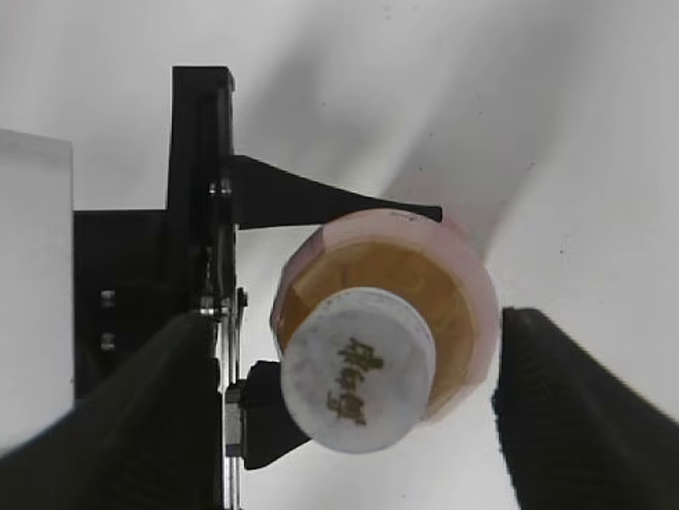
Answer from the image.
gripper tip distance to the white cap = 8 mm
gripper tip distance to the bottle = 14 mm
